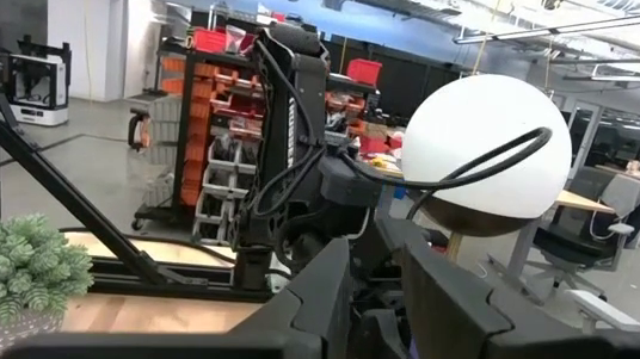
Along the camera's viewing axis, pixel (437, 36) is 5014 millimeters out.
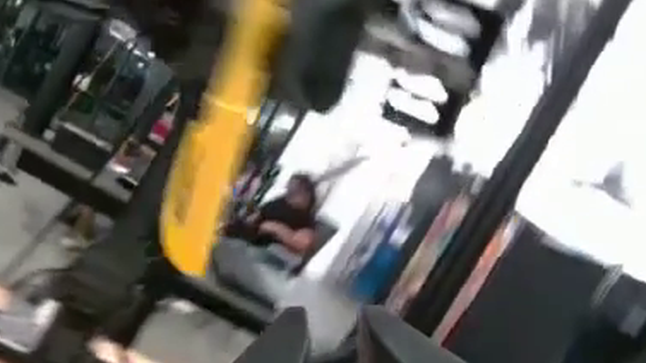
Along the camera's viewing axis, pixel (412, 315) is 677 millimeters out.
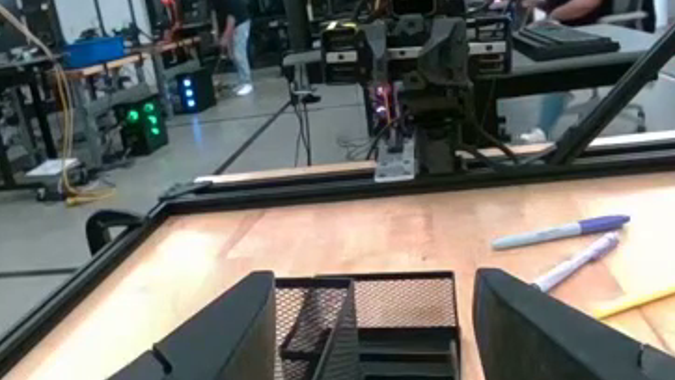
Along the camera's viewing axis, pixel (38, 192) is 4244 millimeters out.
